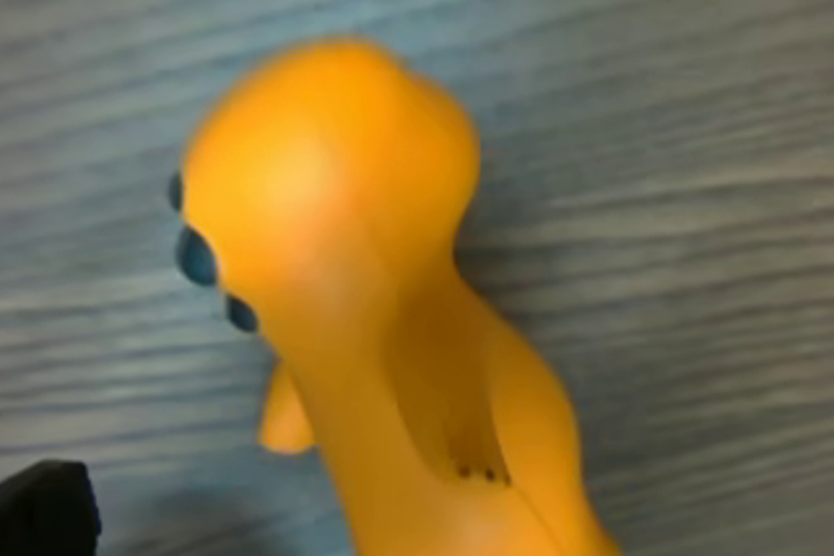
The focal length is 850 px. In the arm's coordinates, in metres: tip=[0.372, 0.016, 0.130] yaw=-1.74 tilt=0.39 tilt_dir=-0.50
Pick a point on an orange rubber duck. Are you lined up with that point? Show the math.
Orange rubber duck: pixel (320, 190)
Spot straight below the gripper: (422, 347)
Error right in the image ≈ -0.021 m
Error up in the image ≈ 0.032 m
Image right, in the arm's axes = (cos(yaw), sin(yaw)) = (cos(-1.74), sin(-1.74)) = (-0.168, -0.986)
Image up, in the arm's axes = (-sin(yaw), cos(yaw)) = (0.986, -0.168)
Move = error right * image right + error up * image up = -0.021 * (-0.168, -0.986) + 0.032 * (0.986, -0.168) = (0.035, 0.015) m
Target = tip + move = (0.372, 0.016) + (0.035, 0.015) = (0.407, 0.031) m
Length of the move = sqrt(0.035^2 + 0.015^2) = 0.038 m
Lined up (within 0.02 m)? 0.038 >= 0.02, so no
